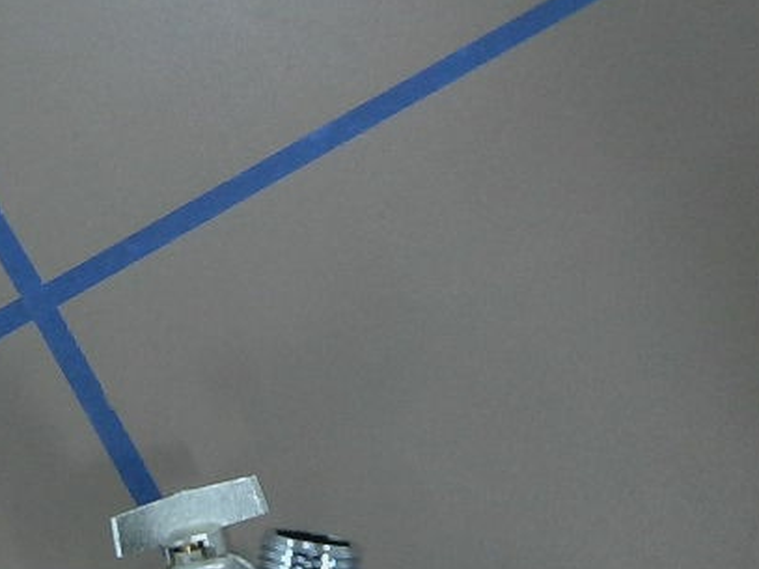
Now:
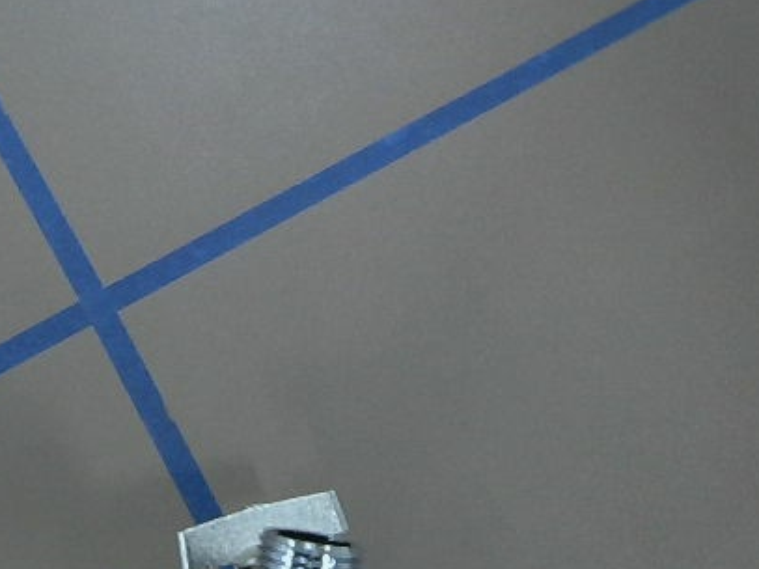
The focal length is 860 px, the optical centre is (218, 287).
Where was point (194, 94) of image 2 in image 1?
[126, 95]
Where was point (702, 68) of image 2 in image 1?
[609, 61]
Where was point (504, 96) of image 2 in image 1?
[422, 92]
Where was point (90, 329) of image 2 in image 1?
[31, 324]
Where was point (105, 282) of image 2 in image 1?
[44, 279]
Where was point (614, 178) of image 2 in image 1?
[525, 170]
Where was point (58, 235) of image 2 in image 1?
out of view
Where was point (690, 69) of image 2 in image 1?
[599, 63]
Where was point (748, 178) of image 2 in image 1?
[650, 167]
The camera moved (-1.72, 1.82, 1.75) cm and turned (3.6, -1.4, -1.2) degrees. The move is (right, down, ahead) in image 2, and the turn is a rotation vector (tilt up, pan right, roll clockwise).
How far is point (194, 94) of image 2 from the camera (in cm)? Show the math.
In image 1: (126, 95)
Lens distortion: small
Corrected for the turn = (126, 95) rotated by (-3.6, 1.4, 1.2) degrees = (152, 150)
Disparity in y = 150 - 94 = 56 px
Pixels from centre = 150 - 287 = -137 px
Depth = (focal length · move down - pixels from centre · move ahead) / disparity = (860 · 1.82 - (-137) · 1.75) / 56 = (1565.2 - (-239.75)) / 56 = 1804.95 / 56 = 32.2 cm
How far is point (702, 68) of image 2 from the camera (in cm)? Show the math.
In image 1: (609, 61)
Lens distortion: small
Corrected for the turn = (609, 61) rotated by (-3.6, 1.4, 1.2) degrees = (633, 124)
Disparity in x = 633 - 702 = -69 px
Pixels from centre = 633 - 218 = 415 px
Depth = (focal length · move right - pixels from centre · move ahead) / disparity = (860 · (-1.72) - 415 · 1.75) / (-69) = (-1479.2 - 726.25) / (-69) = -2205.45 / (-69) = 32.0 cm
